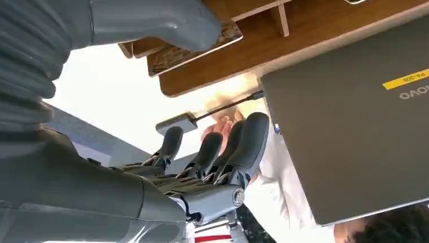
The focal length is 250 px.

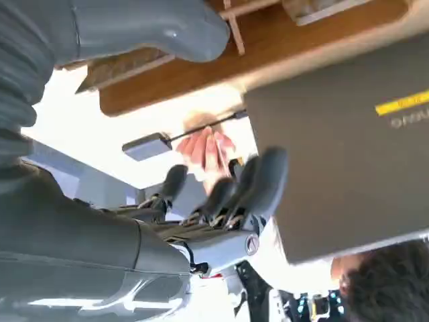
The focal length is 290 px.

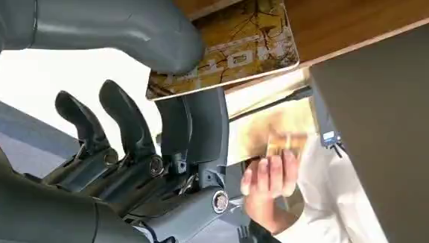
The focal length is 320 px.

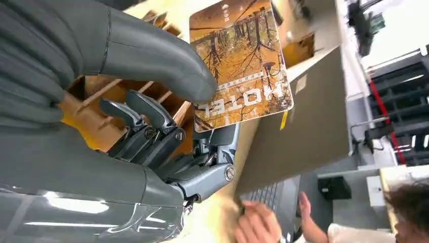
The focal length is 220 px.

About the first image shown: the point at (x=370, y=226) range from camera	54 cm
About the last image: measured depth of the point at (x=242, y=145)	53 cm
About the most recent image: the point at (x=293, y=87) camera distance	58 cm
